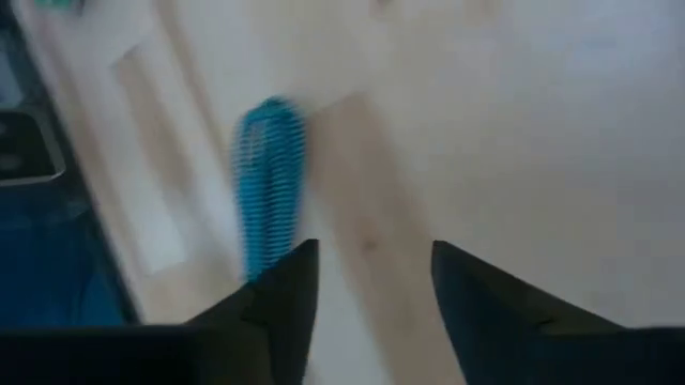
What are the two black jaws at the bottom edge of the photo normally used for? Gripping and picking things up
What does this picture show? A blurry view past two black gripper fingers shows a ridged teal object on a pale wooden surface, with something dark blue and black at the left edge.
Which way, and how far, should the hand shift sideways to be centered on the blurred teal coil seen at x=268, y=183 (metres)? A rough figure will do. 0.04 meters left.
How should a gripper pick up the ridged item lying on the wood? Close the fingers gently across its narrow width, in case it is soft or easily bent.
